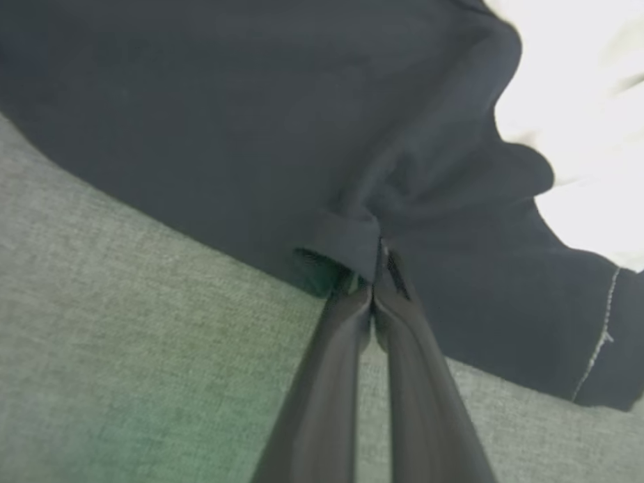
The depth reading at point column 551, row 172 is 125 mm.
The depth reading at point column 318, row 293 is 115 mm.
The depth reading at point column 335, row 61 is 124 mm.
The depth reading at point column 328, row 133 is 121 mm.
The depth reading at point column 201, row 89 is 116 mm.
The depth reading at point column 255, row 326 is 110 mm.
